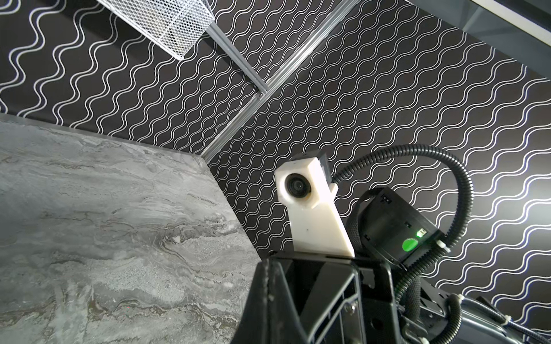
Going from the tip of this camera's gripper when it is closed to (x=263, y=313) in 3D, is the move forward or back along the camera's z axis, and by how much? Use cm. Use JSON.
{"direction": "back", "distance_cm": 3.2}

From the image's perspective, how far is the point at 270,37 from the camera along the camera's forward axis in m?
0.654

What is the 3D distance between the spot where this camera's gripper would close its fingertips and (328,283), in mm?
48

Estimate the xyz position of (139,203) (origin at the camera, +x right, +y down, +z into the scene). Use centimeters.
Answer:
(-32.0, 9.7, 47.0)

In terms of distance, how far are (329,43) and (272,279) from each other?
844 mm

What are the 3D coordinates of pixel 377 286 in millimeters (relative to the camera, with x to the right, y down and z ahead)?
(73, 80, 132)

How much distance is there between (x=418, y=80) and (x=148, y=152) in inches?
34.12

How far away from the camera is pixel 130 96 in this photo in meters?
0.524

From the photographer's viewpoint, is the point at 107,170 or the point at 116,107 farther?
the point at 116,107

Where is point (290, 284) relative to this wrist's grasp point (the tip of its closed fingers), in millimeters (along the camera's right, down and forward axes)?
(15, 35, 49)

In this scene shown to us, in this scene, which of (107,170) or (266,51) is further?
(266,51)

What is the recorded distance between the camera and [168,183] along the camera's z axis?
0.591m

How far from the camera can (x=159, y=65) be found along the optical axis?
516 millimetres

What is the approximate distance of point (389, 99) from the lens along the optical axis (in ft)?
2.046

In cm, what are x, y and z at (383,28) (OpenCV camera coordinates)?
(38.6, -42.4, 65.8)

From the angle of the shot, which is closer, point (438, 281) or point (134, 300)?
point (134, 300)

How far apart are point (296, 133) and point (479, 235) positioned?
1.914ft

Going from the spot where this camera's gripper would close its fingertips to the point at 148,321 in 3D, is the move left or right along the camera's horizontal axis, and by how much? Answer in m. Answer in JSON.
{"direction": "left", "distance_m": 0.210}

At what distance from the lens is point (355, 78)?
68.0cm

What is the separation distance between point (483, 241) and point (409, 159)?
250mm

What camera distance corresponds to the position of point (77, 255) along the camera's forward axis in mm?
318

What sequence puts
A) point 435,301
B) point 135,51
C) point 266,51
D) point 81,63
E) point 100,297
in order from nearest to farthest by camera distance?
point 435,301
point 100,297
point 81,63
point 135,51
point 266,51

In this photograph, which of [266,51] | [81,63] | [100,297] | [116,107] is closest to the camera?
[100,297]

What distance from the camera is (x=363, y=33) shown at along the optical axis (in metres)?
0.687

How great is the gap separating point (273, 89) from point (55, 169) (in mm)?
680

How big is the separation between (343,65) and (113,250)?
32.19 inches

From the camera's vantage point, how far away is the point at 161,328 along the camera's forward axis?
0.341 meters
